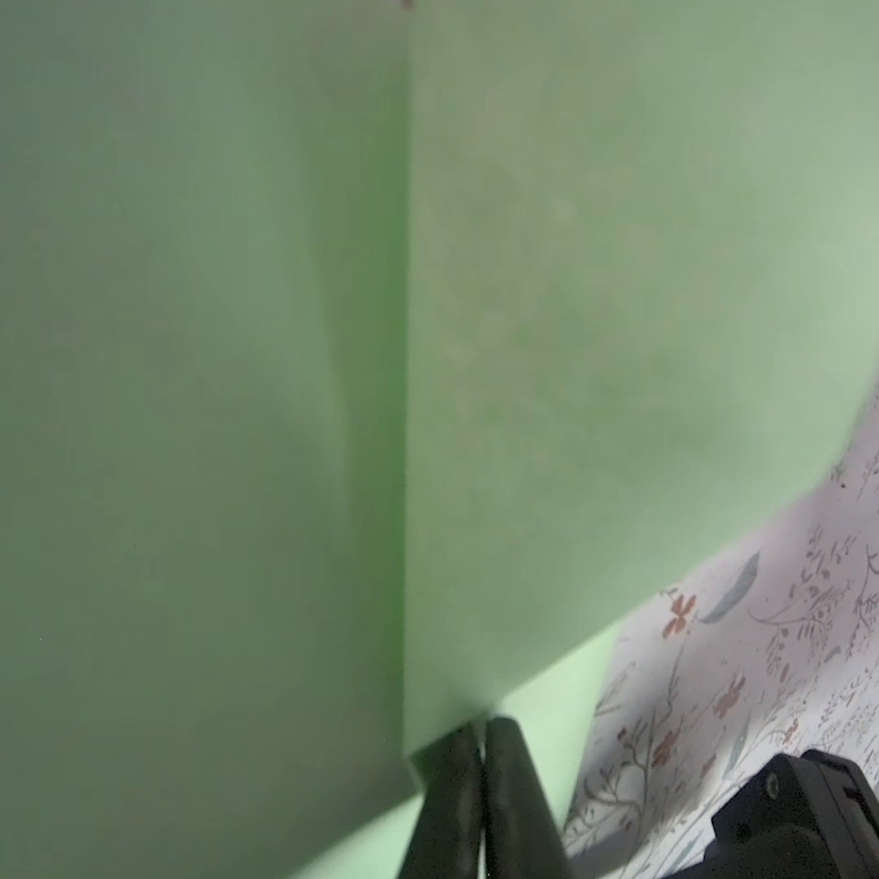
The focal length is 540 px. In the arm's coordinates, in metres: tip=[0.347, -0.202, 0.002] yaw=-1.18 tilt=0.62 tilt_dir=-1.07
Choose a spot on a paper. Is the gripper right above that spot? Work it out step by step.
Paper: pixel (177, 336)
Going straight down, the gripper lands at: (467, 732)
Offset right in the image ≈ -0.033 m
Offset up in the image ≈ 0.072 m
Image right, in the arm's axes = (cos(yaw), sin(yaw)) = (cos(-1.18), sin(-1.18)) = (0.381, -0.925)
Image up, in the arm's axes = (-sin(yaw), cos(yaw)) = (0.925, 0.381)
Move = offset right × image right + offset up × image up = -0.033 × (0.381, -0.925) + 0.072 × (0.925, 0.381) = (0.054, 0.058) m
New position = tip + move = (0.347, -0.202) + (0.054, 0.058) = (0.401, -0.144) m
Length of the move = √(0.054² + 0.058²) = 0.079 m
Lined up (within 0.02 m)? 0.079 ≥ 0.02, so no
